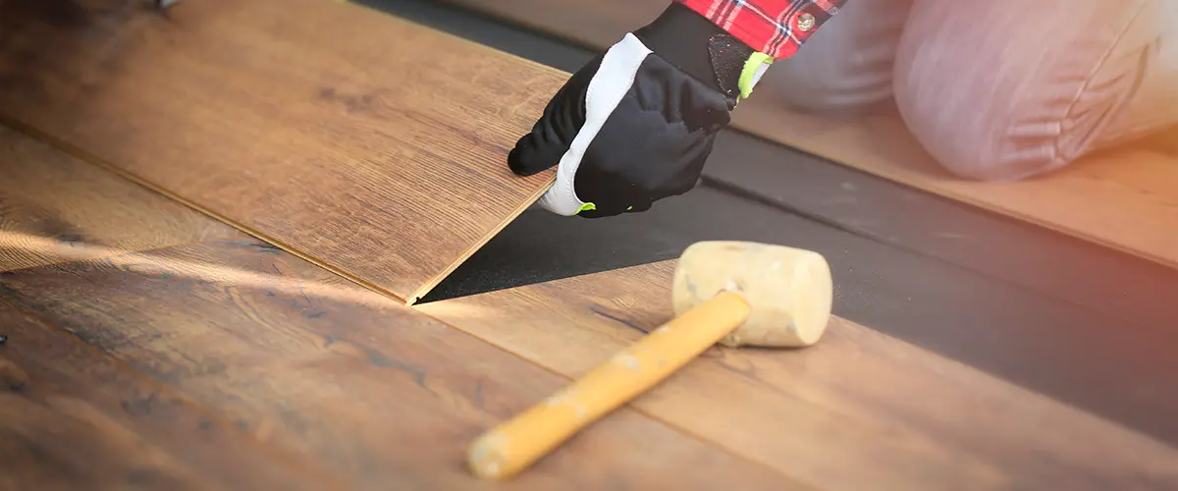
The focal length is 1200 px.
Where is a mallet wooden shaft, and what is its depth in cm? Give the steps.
Pixel: (605, 389)
Endpoints: (472, 471), (746, 301)
Size in the image = sqrt((746 - 472)^2 + (471 - 301)^2) = 322 px
True size: about 19.6 cm
Depth = focal length * true size / size in the image = 1200 * 19.6 / 322 = 73.0 cm
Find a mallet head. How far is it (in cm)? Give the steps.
Pixel: (764, 288)
Endpoints: (676, 266), (829, 309)
Size in the image = sqrt((829 - 676)^2 + (309 - 266)^2) = 159 px
True size: about 11.0 cm
Depth = focal length * true size / size in the image = 1200 * 11.0 / 159 = 83.0 cm
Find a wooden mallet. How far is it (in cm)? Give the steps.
Pixel: (697, 323)
Endpoints: (471, 467), (821, 255)
Size in the image = sqrt((821 - 471)^2 + (467 - 255)^2) = 409 px
True size: about 27.6 cm
Depth = focal length * true size / size in the image = 1200 * 27.6 / 409 = 81.0 cm
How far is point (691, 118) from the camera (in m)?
1.108
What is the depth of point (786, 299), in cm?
80.9
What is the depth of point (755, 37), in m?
1.082
